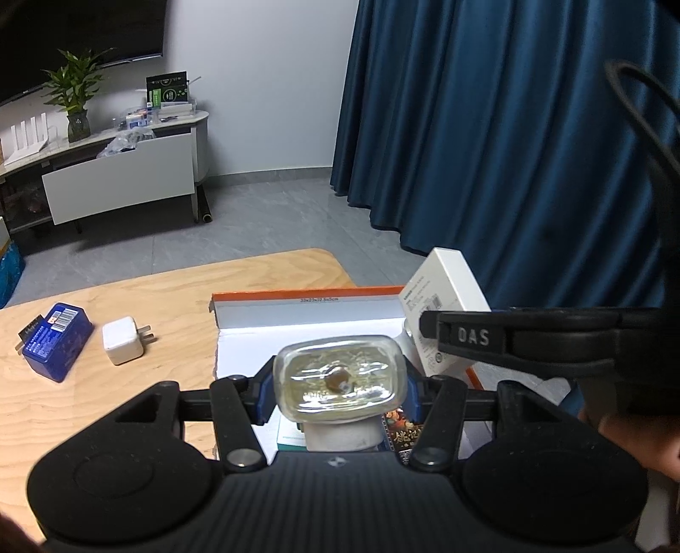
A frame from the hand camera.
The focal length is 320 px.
Operator: Which object, the wooden table at pixel (170,289) or point (169,165), has more distance to the camera?
Robot: point (169,165)
Operator: What depth would a depth sensor at the camera report for the carton at pixel (442,289)?
Robot: approximately 19.6 centimeters
Operator: which is nearer, the printed card pack at pixel (401,434) or the open orange-rimmed white box at pixel (306,312)
Robot: the printed card pack
Operator: How far away does point (491,325) sit from the point where this was shot?
Robot: approximately 10.7 centimeters
Operator: Tell me the distance from the viewpoint to the white charger plug at pixel (123,340).
Robot: approximately 25.7 centimeters
Operator: hey which is further back, point (80,351) or point (169,496)
Robot: point (80,351)
